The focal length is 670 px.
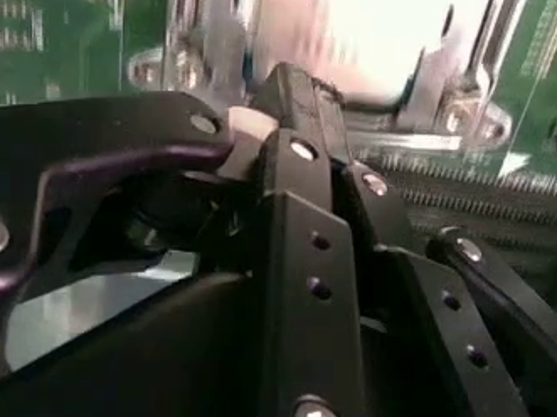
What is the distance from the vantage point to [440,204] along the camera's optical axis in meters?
0.20

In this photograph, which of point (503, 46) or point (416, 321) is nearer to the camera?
point (416, 321)

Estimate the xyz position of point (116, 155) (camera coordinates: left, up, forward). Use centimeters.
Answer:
(2.3, 0.7, 9.2)

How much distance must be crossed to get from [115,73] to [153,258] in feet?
0.28

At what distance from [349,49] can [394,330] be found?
0.279 feet

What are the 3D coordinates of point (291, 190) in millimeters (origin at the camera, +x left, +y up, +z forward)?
(-2, 3, 105)

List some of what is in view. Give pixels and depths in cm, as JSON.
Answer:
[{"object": "cpu", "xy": [345, 2], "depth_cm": 15.4}]

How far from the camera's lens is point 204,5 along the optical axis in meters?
0.16

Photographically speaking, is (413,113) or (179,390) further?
(413,113)

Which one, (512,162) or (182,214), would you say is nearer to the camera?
(182,214)

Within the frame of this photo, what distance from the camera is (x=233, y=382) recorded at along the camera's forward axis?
75mm

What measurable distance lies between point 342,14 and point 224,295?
0.303 feet

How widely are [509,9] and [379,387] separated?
11.0 cm

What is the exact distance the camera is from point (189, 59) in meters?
0.17

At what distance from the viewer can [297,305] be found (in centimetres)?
7.9

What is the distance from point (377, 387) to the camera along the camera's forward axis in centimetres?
8.5

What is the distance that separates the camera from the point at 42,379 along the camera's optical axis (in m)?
0.06

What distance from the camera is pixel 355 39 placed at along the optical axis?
159mm
